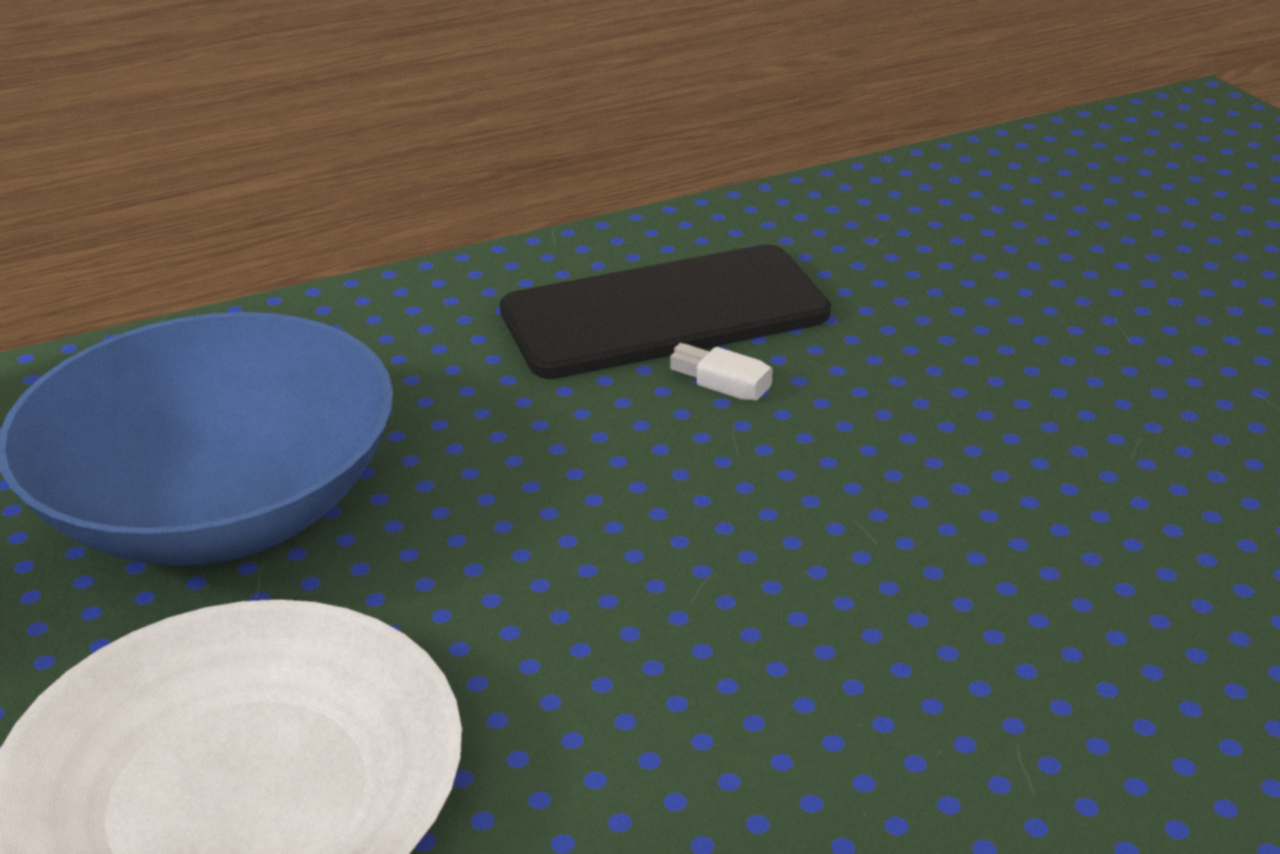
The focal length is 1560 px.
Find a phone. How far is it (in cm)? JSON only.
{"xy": [661, 310], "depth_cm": 70.6}
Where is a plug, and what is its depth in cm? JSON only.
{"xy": [723, 371], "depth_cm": 65.8}
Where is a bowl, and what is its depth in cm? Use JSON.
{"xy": [198, 436], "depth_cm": 63.5}
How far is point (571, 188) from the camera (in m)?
2.311
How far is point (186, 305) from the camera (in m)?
2.053
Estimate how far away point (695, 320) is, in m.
0.698
